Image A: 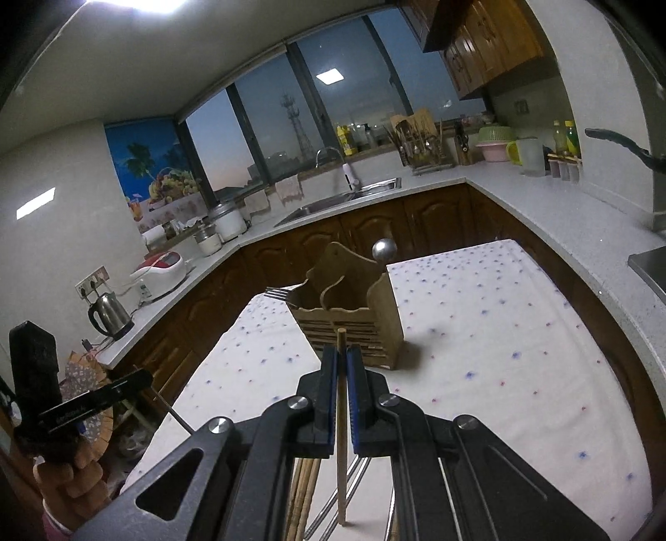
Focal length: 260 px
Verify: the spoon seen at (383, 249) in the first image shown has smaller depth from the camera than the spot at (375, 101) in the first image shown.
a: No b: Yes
b: Yes
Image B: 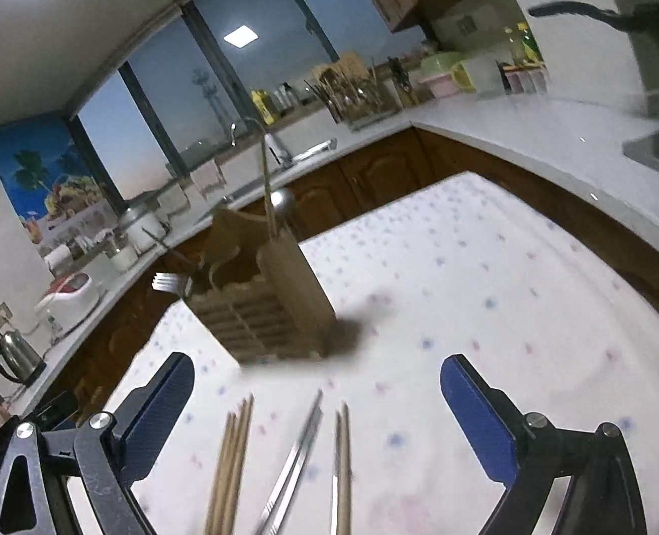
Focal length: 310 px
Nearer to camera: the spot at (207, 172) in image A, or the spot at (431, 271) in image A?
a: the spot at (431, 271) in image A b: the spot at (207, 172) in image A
a: the spot at (431, 271) in image A
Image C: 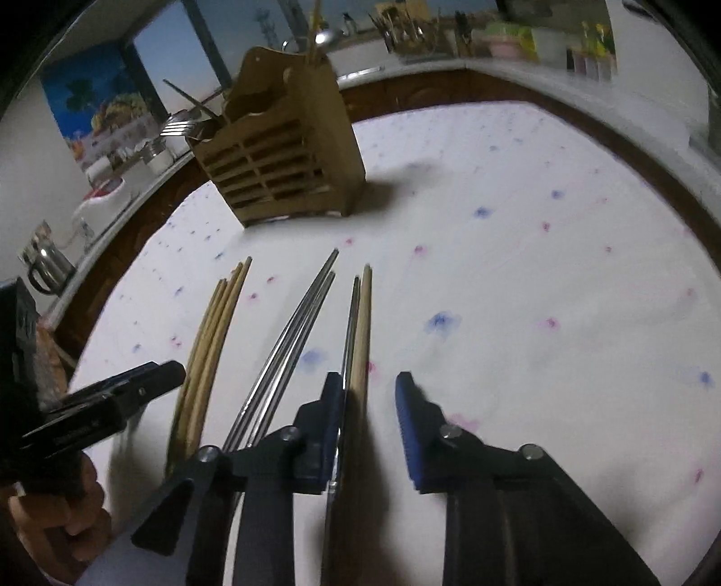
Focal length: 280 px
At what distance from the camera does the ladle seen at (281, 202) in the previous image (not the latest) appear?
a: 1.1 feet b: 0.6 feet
a: 1.1 feet
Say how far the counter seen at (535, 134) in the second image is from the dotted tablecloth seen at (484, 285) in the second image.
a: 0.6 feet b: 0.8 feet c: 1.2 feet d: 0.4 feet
c: 1.2 feet
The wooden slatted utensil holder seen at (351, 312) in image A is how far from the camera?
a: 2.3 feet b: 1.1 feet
b: 1.1 feet
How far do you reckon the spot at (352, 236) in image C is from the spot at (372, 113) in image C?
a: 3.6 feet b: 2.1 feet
a: 3.6 feet
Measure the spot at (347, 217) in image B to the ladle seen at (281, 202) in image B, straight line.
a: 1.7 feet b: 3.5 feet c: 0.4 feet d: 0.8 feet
b: 3.5 feet
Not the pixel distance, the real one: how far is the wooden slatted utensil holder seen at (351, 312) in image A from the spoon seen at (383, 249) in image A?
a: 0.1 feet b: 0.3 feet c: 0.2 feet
b: 0.3 feet
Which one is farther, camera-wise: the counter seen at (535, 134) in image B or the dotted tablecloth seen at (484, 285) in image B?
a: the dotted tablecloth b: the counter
b: the counter
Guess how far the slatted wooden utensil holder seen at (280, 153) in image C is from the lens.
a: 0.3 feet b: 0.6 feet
b: 0.6 feet
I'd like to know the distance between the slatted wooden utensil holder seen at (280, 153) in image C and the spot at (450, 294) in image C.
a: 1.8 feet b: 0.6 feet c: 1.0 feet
b: 0.6 feet
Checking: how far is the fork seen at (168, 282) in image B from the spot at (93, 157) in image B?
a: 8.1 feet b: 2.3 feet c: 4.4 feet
a: 8.1 feet
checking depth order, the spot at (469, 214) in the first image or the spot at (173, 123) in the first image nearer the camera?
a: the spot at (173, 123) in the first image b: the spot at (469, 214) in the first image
b: the spot at (469, 214) in the first image
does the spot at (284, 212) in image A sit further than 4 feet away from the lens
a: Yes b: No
a: Yes
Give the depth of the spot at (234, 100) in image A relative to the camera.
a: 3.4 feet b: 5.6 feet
b: 5.6 feet
